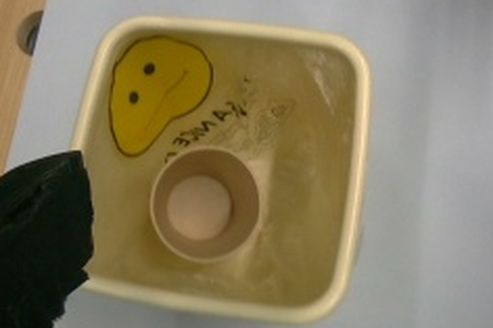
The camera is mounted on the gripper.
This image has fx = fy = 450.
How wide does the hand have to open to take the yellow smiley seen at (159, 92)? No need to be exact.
68 millimeters
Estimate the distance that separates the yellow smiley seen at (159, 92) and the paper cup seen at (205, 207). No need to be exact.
107 millimeters
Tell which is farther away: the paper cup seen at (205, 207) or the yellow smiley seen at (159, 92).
The paper cup
